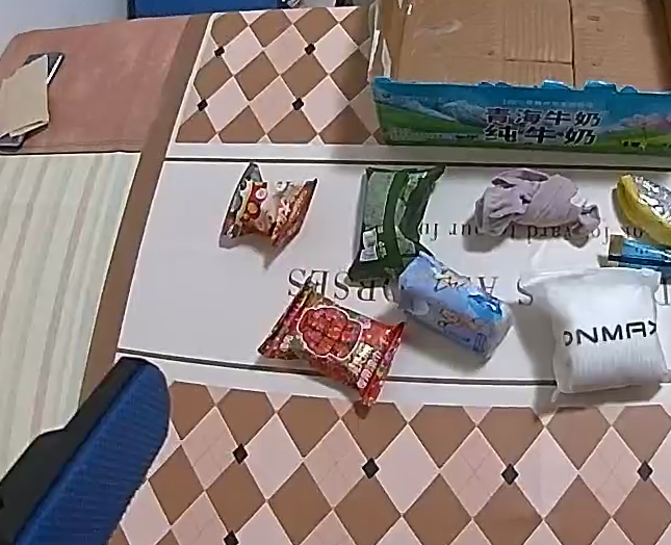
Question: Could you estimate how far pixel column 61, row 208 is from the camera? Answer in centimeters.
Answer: Approximately 70.9 cm

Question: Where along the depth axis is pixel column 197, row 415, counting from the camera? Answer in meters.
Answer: Approximately 0.601 m

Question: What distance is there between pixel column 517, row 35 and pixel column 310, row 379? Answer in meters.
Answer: Approximately 0.456 m

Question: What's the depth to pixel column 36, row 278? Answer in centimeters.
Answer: Approximately 68.2 cm

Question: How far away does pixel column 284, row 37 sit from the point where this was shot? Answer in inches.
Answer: Approximately 29.5 in

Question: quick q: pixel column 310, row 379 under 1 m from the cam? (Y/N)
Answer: Y

